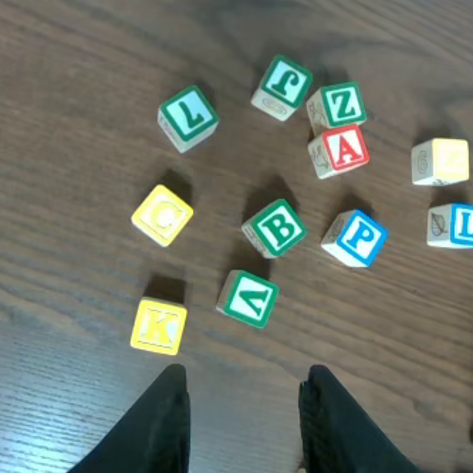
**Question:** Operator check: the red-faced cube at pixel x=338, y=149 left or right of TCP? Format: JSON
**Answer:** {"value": "right"}

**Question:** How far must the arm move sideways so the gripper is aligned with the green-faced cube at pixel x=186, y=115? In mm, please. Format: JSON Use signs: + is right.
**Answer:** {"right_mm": -37}

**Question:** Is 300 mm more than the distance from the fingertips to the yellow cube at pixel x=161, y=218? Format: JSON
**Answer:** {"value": true}

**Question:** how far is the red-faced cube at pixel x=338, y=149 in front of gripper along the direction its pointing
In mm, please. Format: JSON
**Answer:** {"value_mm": 246}

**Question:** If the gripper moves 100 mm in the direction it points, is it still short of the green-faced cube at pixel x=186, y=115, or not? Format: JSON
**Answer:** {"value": true}

